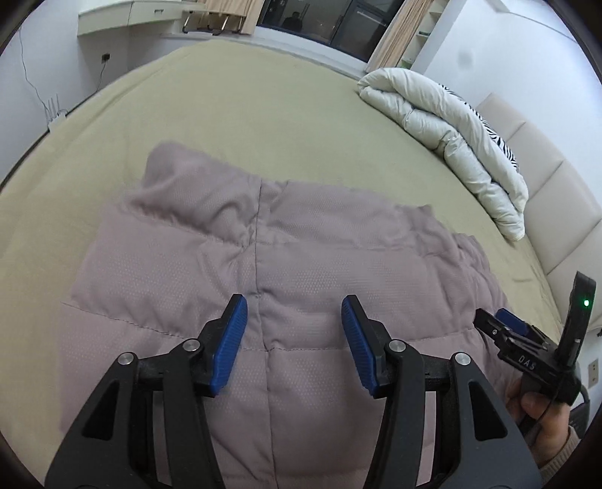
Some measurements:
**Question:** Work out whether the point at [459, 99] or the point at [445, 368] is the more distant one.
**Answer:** The point at [459, 99].

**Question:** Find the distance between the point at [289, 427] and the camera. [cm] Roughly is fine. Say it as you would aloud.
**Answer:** Nine centimetres.

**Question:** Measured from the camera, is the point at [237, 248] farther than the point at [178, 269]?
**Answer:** Yes.

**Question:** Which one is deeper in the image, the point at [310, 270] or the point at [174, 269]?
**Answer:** The point at [310, 270].

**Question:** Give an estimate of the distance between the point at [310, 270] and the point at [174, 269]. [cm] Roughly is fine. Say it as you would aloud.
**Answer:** Eight centimetres.

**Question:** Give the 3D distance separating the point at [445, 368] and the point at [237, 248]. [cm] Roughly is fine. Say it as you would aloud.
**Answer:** Thirteen centimetres.

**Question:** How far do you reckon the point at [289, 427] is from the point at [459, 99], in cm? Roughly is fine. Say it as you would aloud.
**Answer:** Ninety-seven centimetres.

